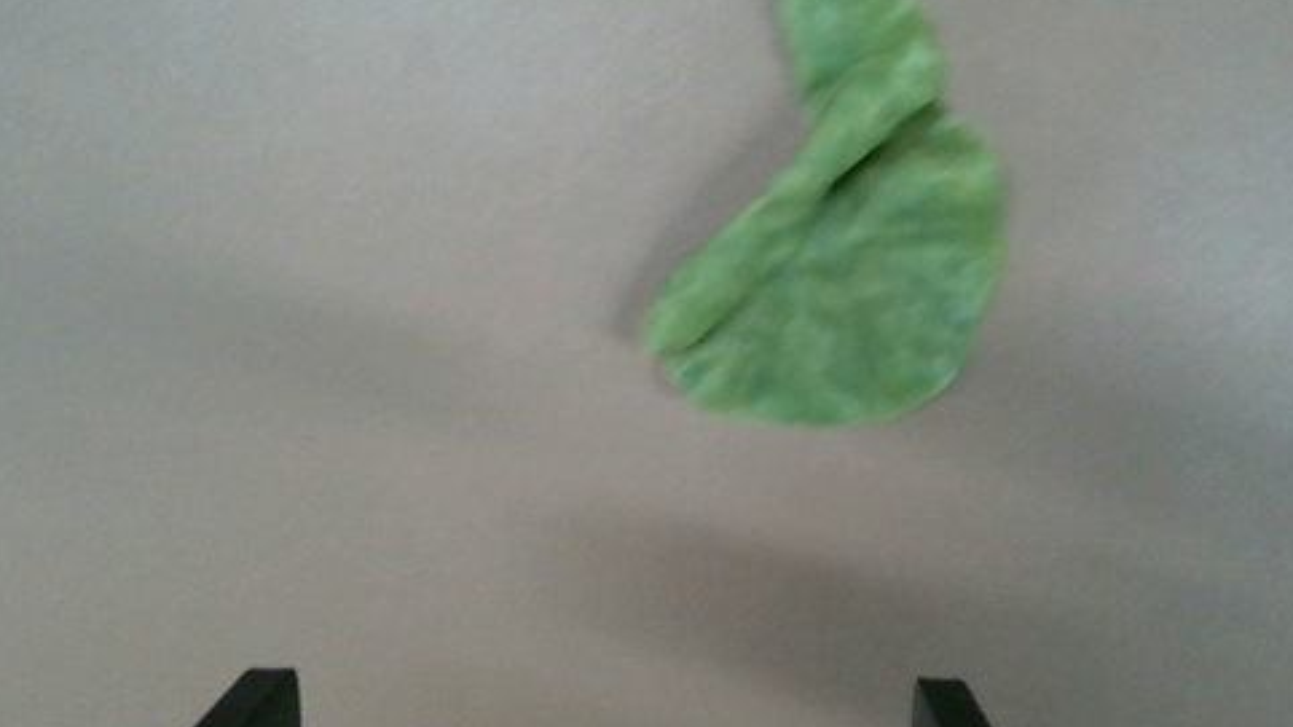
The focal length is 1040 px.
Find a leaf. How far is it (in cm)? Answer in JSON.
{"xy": [830, 309], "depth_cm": 29.9}
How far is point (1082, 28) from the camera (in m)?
0.286
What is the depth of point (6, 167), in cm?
31.4
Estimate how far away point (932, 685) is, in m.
0.144
